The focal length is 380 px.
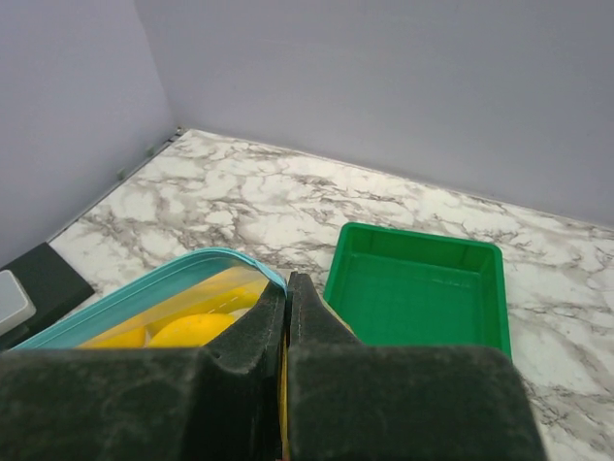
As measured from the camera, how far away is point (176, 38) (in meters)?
0.832

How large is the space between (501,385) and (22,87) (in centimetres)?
85.9

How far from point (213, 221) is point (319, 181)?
234mm

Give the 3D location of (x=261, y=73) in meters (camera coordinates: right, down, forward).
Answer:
(-0.096, -0.330, 0.800)

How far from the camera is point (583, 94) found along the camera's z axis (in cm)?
56.8

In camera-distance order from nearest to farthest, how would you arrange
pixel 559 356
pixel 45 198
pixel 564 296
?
pixel 559 356 → pixel 564 296 → pixel 45 198

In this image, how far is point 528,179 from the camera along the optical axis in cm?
69.5

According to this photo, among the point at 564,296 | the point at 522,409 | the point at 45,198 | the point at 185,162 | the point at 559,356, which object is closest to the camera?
the point at 522,409

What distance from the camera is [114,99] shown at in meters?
0.835

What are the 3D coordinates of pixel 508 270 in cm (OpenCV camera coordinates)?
(33.4, 6.6, 62.2)

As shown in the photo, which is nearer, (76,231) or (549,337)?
(549,337)

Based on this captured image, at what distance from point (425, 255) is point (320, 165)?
0.337 m

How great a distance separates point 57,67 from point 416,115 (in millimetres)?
679

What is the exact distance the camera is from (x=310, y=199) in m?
0.770

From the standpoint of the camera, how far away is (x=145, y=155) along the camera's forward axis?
3.139 feet

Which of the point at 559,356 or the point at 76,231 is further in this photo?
the point at 76,231

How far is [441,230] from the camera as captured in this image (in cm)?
69.1

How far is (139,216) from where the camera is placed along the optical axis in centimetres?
75.8

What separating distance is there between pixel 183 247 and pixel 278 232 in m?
0.175

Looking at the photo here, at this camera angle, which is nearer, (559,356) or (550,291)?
(559,356)

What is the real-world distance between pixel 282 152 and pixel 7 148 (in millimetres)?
523

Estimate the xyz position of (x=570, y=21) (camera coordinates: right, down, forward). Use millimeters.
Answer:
(364, -288, 517)

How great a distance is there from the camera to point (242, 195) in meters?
0.788
